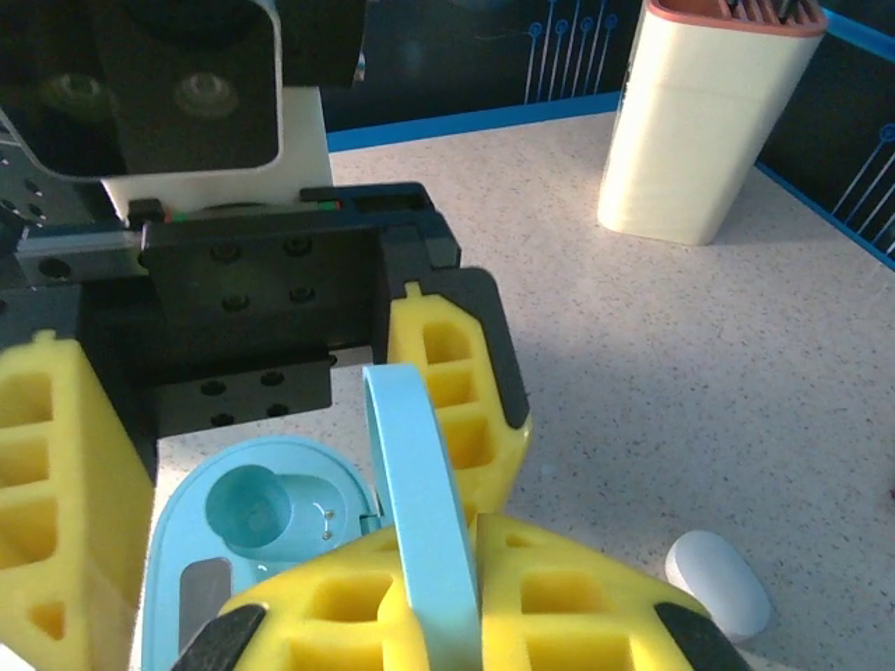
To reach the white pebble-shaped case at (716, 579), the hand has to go right.
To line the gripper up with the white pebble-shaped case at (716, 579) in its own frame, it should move 0.15 m right and 0.18 m down.
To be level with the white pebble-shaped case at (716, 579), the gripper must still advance 0.15 m.
